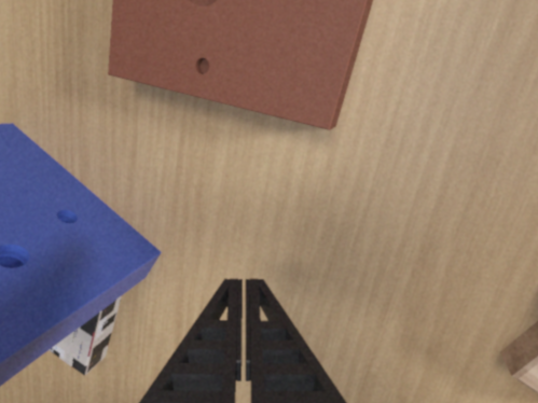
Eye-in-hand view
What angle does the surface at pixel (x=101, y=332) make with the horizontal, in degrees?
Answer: 90
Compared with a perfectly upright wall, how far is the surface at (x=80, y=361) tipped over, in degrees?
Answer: 89
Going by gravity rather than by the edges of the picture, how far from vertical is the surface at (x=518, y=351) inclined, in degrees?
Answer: 0
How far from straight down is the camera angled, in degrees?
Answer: 23
